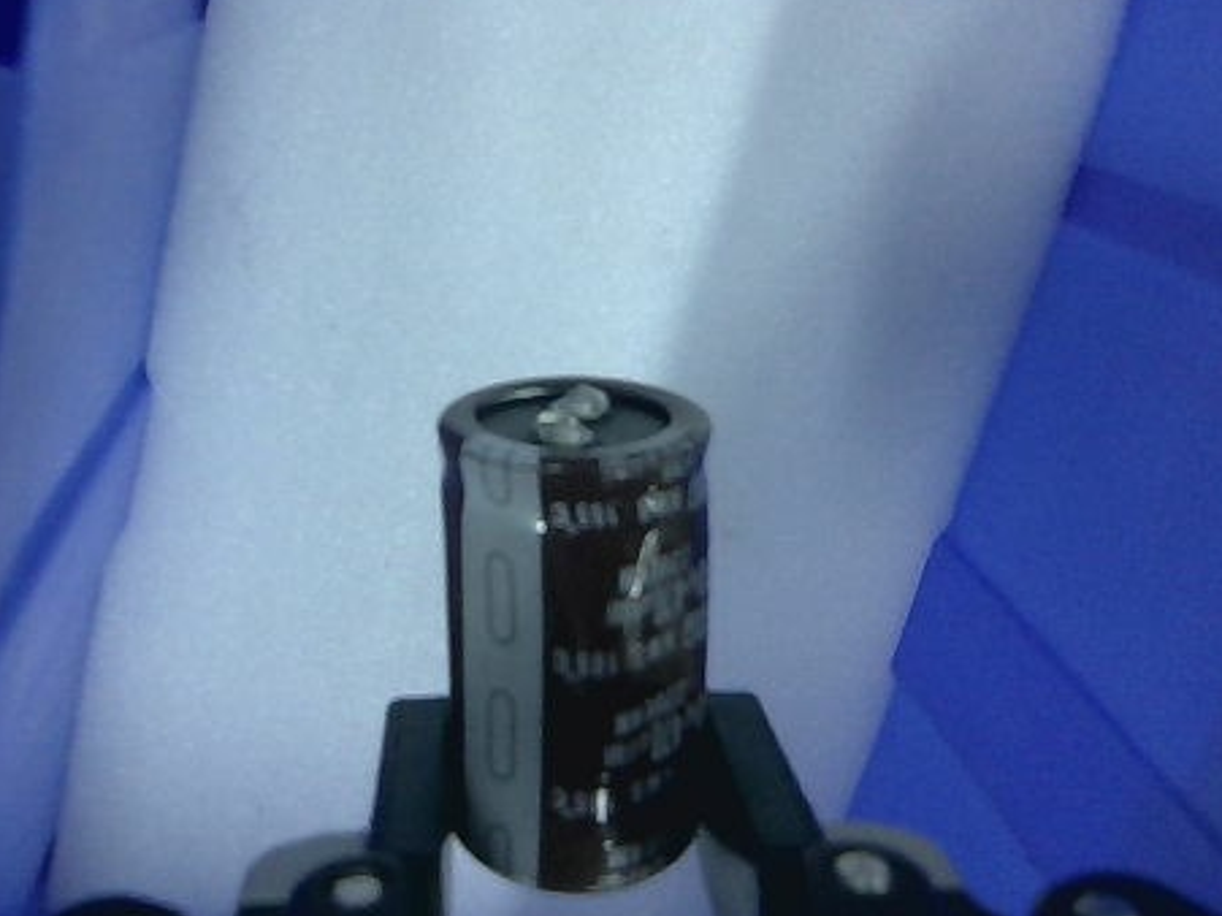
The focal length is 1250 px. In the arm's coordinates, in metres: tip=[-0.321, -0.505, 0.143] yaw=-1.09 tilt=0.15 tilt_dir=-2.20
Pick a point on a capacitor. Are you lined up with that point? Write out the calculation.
Capacitor: pixel (586, 635)
Spot straight below the gripper: (572, 771)
Gap right in the picture ~ -0.003 m
Gap up in the picture ~ 0.032 m
Picture right, in the arm's axes = (cos(yaw), sin(yaw)) = (cos(-1.09), sin(-1.09)) = (0.462, -0.887)
Picture up, in the arm's axes = (-sin(yaw), cos(yaw)) = (0.887, 0.462)
Move = gap right * picture right + gap up * picture up = -0.003 * (0.462, -0.887) + 0.032 * (0.887, 0.462) = (0.027, 0.017) m
New position = tip + move = (-0.321, -0.505) + (0.027, 0.017) = (-0.294, -0.488) m
Distance to move = sqrt(0.027**2 + 0.017**2) = 0.032 m
Lined up (within 0.02 m)? 0.032 >= 0.02, so no
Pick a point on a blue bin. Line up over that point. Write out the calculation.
Blue bin: pixel (36, 475)
Spot straight below the gripper: (572, 771)
Gap right in the picture ~ -0.076 m
Gap up in the picture ~ 0.026 m
Picture right, in the arm's axes = (cos(yaw), sin(yaw)) = (cos(-1.09), sin(-1.09)) = (0.462, -0.887)
Picture up, in the arm's axes = (-sin(yaw), cos(yaw)) = (0.887, 0.462)
Move = gap right * picture right + gap up * picture up = -0.076 * (0.462, -0.887) + 0.026 * (0.887, 0.462) = (-0.012, 0.079) m
New position = tip + move = (-0.321, -0.505) + (-0.012, 0.079) = (-0.333, -0.426) m
Distance to move = sqrt((-0.012)**2 + 0.079**2) = 0.080 m
Already lined up (within 0.02 m)? 0.080 >= 0.02, so no
